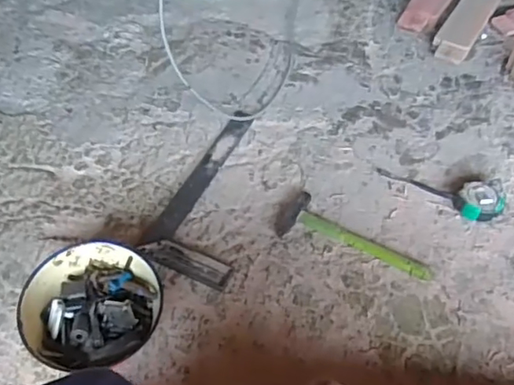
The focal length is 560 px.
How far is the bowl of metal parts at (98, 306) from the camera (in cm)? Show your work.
Endpoints: (16, 306), (162, 306)
Actual size ≈ 19.9 cm
Apparent size = 162 - 16 = 146 px
Depth = focal length × actual size / apparent size = 560 × 19.9 / 146 = 76.3 cm
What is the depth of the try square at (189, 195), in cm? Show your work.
Endpoints: (252, 118), (183, 276)
Actual size ≈ 29.0 cm
Apparent size = √((252 - 183)² + (276 - 118)²) = 172 px
Depth = focal length × actual size / apparent size = 560 × 29.0 / 172 = 94.4 cm
